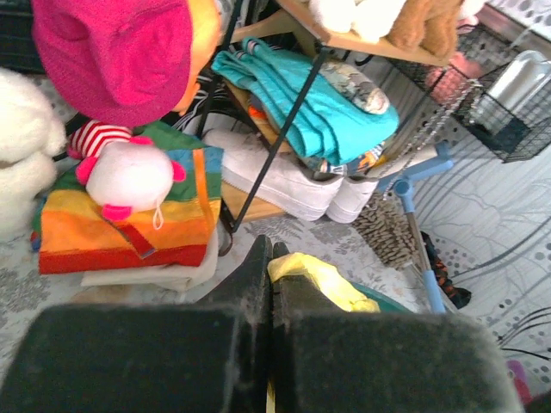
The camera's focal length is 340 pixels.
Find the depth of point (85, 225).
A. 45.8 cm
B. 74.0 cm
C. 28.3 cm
A
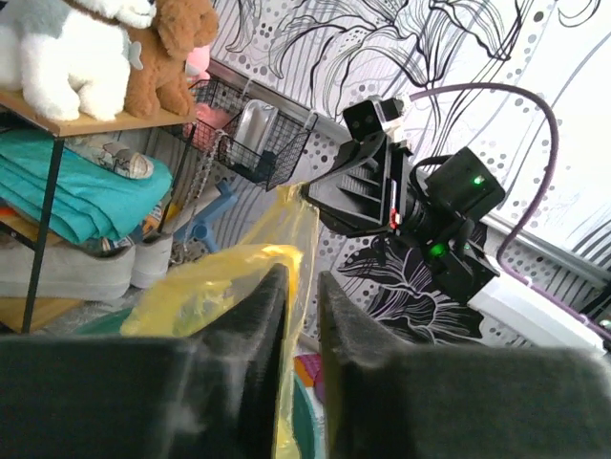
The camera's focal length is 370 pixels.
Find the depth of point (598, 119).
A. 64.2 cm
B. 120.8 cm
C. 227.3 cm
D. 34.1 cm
A
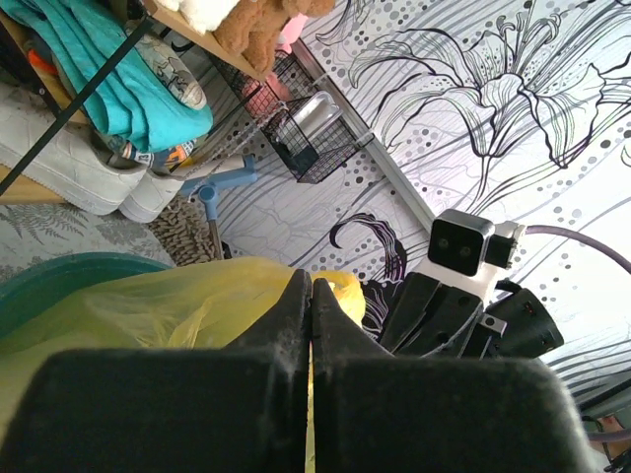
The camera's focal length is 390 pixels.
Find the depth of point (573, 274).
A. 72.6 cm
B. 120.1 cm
A
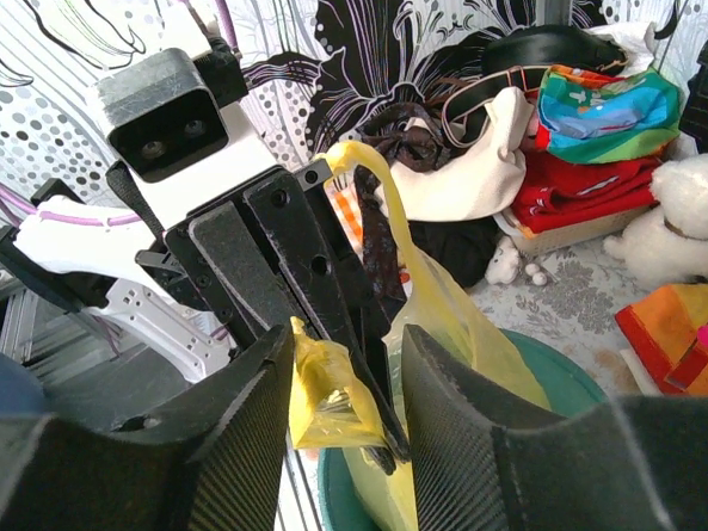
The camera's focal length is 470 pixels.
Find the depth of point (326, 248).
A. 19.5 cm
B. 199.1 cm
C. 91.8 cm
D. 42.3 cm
A
